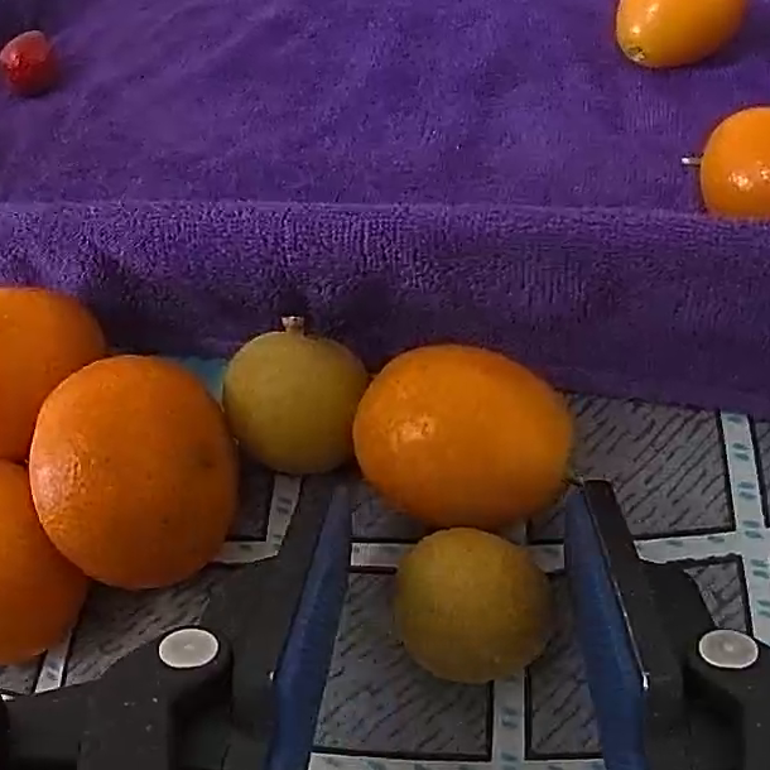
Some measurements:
If the arm on the image's right takes whichever of the two is further right, which does it take, the red berry at (24, 62) or the small yellow-green fruit at (473, 604)?
The small yellow-green fruit

If the camera fired its flash, would the small yellow-green fruit at (473, 604) catch less of that light than the red berry at (24, 62)?
No

Would a right-to-left scan of this photo reach the small yellow-green fruit at (473, 604) before the red berry at (24, 62)?
Yes

In image coordinates where y increases downward, which object has the smaller y value: the small yellow-green fruit at (473, 604) or the red berry at (24, 62)?
The red berry

